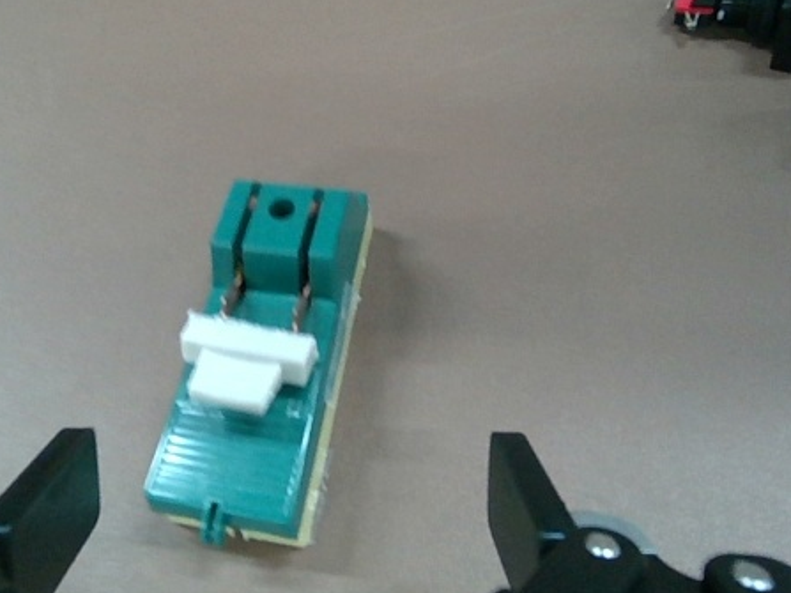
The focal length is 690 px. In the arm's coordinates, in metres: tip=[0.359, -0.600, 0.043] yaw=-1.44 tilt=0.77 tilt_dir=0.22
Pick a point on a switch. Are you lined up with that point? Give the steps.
Switch: pixel (268, 365)
Spot straight below the gripper: (312, 513)
Gap right in the picture ≈ -0.009 m
Gap up in the picture ≈ 0.032 m
Picture right, in the arm's axes = (cos(yaw), sin(yaw)) = (cos(-1.44), sin(-1.44)) = (0.130, -0.991)
Picture up, in the arm's axes = (-sin(yaw), cos(yaw)) = (0.991, 0.130)
Move = gap right × picture right + gap up × picture up = -0.009 × (0.130, -0.991) + 0.032 × (0.991, 0.130) = (0.031, 0.013) m
Target = tip + move = (0.359, -0.600) + (0.031, 0.013) = (0.390, -0.587) m
Length of the move = √(0.031² + 0.013²) = 0.034 m
Lined up (within 0.02 m)? 0.034 ≥ 0.02, so no
